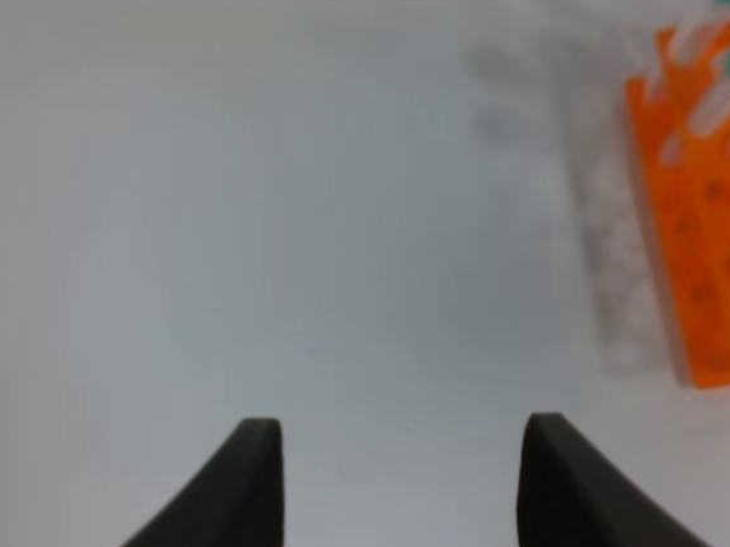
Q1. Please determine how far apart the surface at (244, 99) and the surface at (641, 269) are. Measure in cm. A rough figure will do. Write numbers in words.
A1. twenty-two centimetres

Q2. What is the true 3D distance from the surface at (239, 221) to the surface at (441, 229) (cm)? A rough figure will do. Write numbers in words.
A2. ten centimetres

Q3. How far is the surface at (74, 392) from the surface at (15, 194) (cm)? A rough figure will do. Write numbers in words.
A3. eleven centimetres

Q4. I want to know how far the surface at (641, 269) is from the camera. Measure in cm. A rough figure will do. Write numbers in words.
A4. thirty-nine centimetres

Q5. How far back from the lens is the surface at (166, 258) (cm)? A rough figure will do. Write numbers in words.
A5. forty centimetres

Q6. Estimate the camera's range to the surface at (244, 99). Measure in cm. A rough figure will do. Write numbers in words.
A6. forty-one centimetres

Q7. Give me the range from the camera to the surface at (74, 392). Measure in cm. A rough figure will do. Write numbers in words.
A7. thirty-eight centimetres

